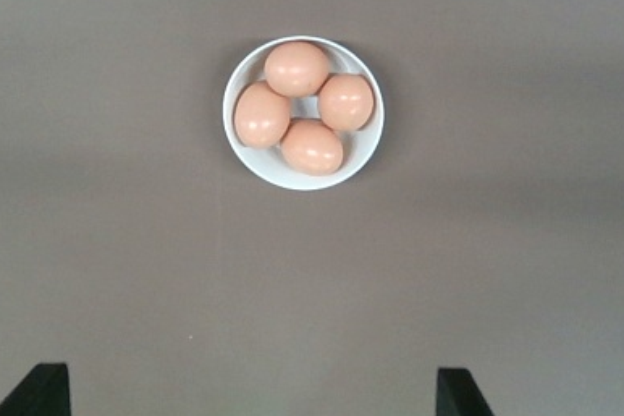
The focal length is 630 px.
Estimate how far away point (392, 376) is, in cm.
60.3
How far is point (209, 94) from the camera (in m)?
0.51
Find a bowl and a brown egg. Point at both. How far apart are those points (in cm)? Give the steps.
Bowl: pixel (265, 162), depth ≈ 48.7 cm
Brown egg: pixel (312, 149), depth ≈ 46.6 cm
Offset in the image plane ≈ 3.7 cm
Depth offset = 48.7 - 46.6 = 2.1 cm
Straight-line distance = sqrt(offset in the image plane^2 + depth offset^2) = sqrt(3.7^2 + 2.1^2) = 4.3 cm
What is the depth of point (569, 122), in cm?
49.7
